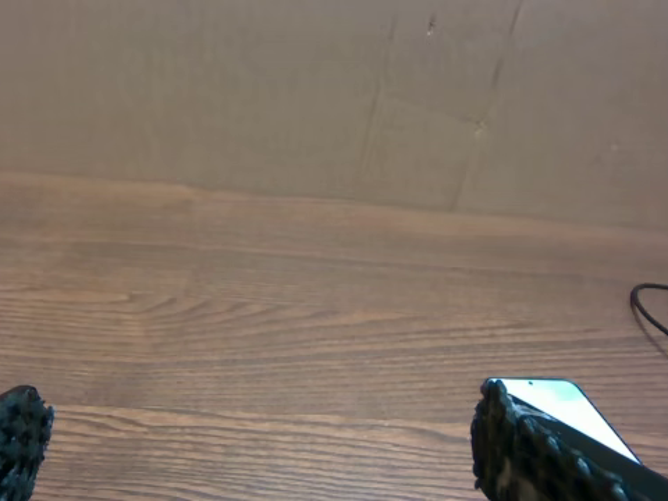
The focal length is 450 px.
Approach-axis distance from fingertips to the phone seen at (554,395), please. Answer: 7.1 inches
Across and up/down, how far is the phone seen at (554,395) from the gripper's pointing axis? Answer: 8.4 inches right and 6.7 inches down
